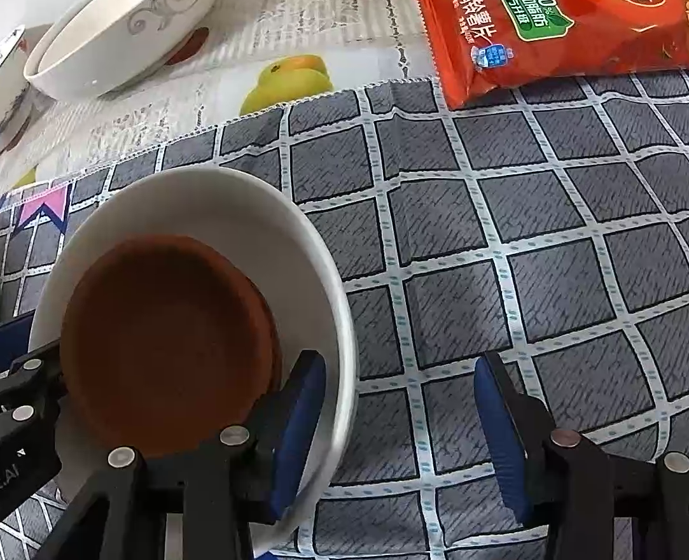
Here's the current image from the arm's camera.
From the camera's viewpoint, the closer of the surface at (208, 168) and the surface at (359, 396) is the surface at (208, 168).
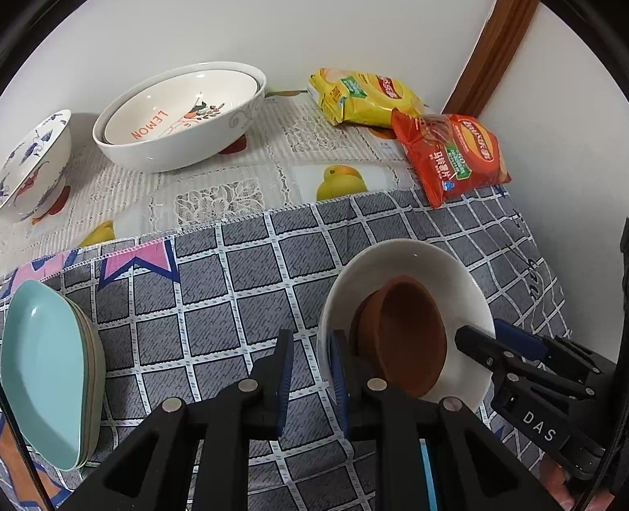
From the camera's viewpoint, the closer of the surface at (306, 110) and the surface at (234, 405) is the surface at (234, 405).
